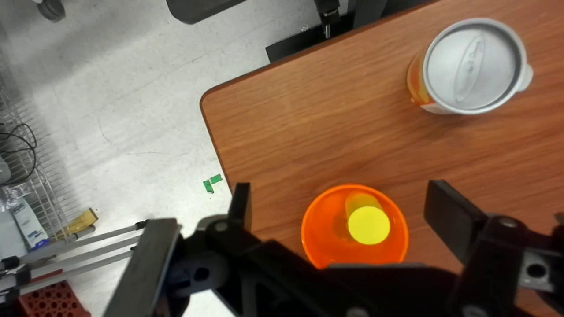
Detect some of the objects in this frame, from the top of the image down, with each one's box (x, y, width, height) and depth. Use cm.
- can with grey lid: [407, 18, 126, 96]; 23.1 cm
- white wire rack: [0, 51, 72, 189]; 118.3 cm
- orange bowl: [301, 184, 107, 85]; 30.7 cm
- yellow object: [348, 206, 42, 39]; 24.9 cm
- yellow object: [68, 208, 30, 25]; 117.1 cm

